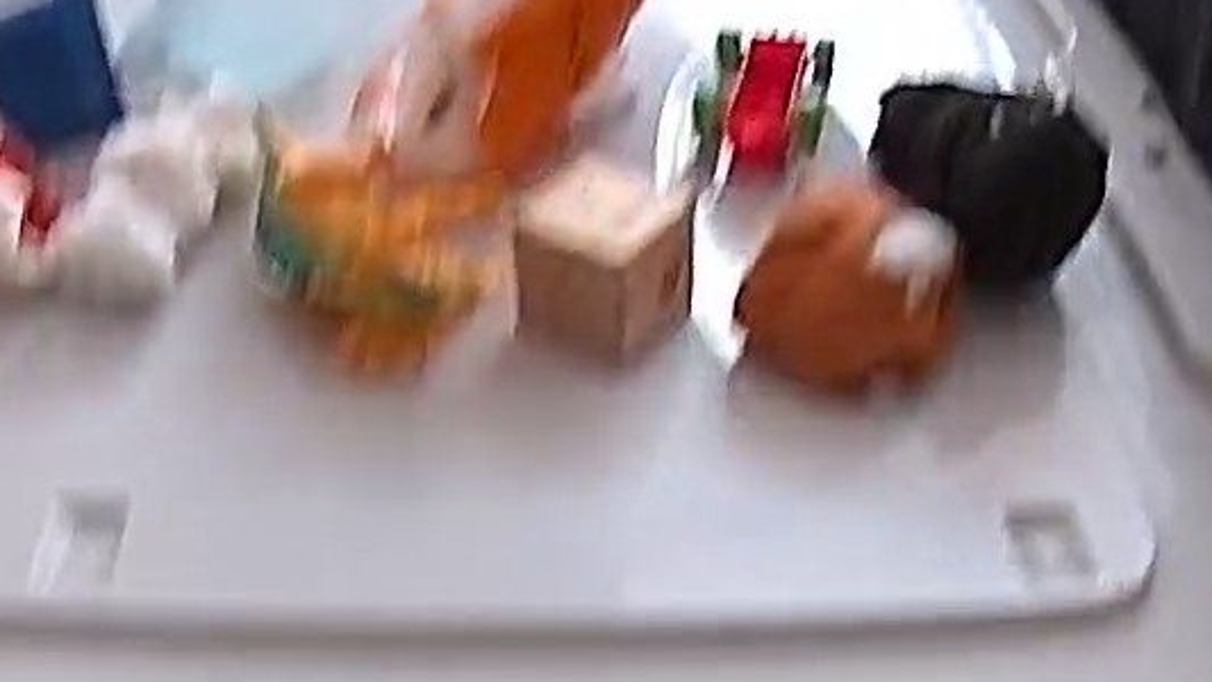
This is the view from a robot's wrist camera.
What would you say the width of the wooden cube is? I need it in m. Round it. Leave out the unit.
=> 0.05
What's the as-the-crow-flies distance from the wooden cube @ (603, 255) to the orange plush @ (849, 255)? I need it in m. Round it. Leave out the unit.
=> 0.06
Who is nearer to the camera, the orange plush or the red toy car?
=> orange plush
